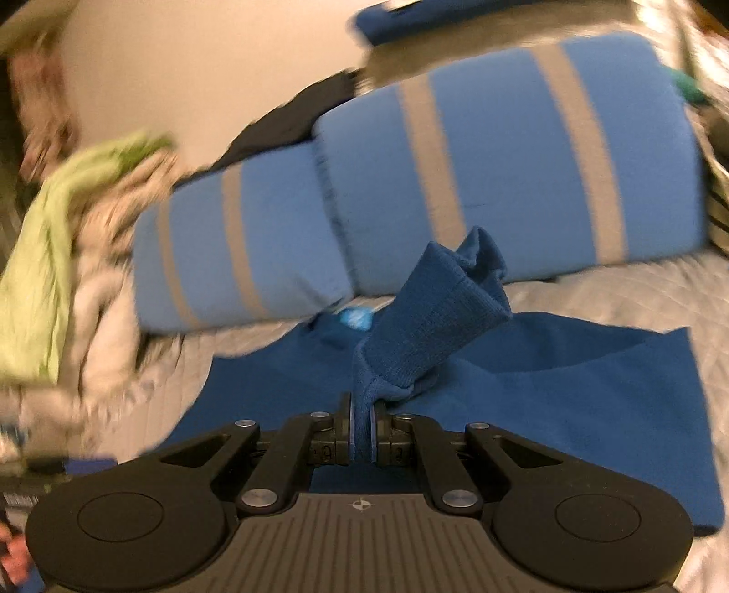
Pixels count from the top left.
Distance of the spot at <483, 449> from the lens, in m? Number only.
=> 0.074
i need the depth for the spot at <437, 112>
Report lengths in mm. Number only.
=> 394
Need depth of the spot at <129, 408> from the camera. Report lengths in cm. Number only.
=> 56.8
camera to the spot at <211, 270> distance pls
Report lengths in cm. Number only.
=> 62.9
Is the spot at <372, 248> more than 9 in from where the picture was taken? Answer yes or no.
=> Yes
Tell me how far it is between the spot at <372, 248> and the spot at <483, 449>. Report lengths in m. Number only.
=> 0.456
